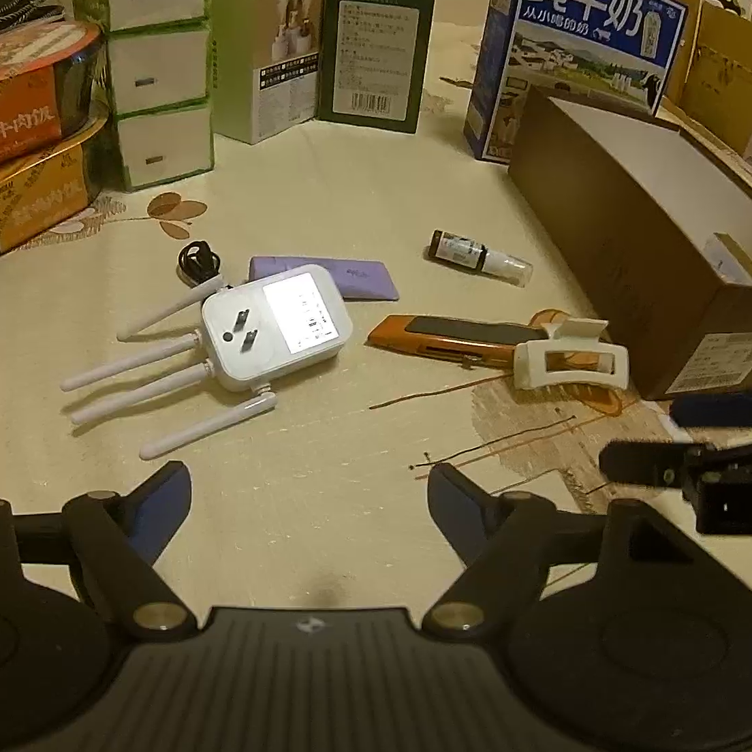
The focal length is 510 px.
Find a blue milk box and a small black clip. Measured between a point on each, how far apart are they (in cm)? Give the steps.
Blue milk box: pixel (576, 44), depth ≈ 43.5 cm
Small black clip: pixel (198, 260), depth ≈ 37.7 cm
Offset across the image ≈ 46.8 cm
Depth offset = 43.5 − 37.7 = 5.8 cm
Total distance = √(offset across the image² + depth offset²) = √(46.8² + 5.8²) = 47.2 cm
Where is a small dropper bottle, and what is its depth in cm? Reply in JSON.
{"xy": [477, 253], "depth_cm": 39.7}
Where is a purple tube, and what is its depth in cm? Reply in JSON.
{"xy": [362, 272], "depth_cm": 38.0}
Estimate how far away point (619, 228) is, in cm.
34.3
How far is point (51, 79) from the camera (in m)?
0.323
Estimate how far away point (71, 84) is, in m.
0.347
